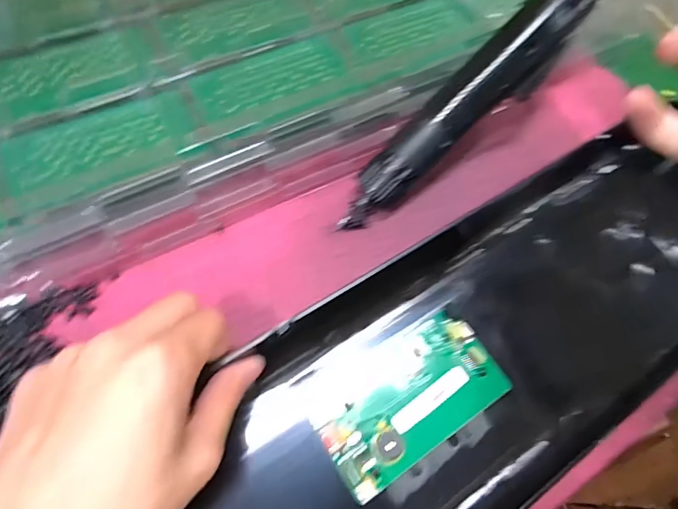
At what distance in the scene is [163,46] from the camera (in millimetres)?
323

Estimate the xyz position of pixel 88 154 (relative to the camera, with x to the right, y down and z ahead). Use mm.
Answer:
(-149, -60, 282)

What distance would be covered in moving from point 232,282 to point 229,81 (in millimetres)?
135

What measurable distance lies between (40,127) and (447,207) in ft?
0.873

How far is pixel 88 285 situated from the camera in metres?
0.291

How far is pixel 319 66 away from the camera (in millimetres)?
324

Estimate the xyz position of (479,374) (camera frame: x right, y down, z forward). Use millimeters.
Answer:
(83, 70, 267)

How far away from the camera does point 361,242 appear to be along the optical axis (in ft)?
1.050

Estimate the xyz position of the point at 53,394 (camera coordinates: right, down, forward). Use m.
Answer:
(-0.113, 0.055, 0.188)

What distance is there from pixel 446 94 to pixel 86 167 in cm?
22.7

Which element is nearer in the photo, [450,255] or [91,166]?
[91,166]

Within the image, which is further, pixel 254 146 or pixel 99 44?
pixel 99 44

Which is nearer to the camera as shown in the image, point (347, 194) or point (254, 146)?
point (254, 146)

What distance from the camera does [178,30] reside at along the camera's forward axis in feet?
1.090

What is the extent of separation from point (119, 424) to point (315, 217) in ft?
0.601

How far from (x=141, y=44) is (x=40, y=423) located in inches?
9.96

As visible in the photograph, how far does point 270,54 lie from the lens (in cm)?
32.6

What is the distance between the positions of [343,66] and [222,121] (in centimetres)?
9.4

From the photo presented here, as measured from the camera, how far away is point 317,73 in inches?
12.66

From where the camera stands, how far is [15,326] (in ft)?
0.897

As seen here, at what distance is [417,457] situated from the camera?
0.249 m
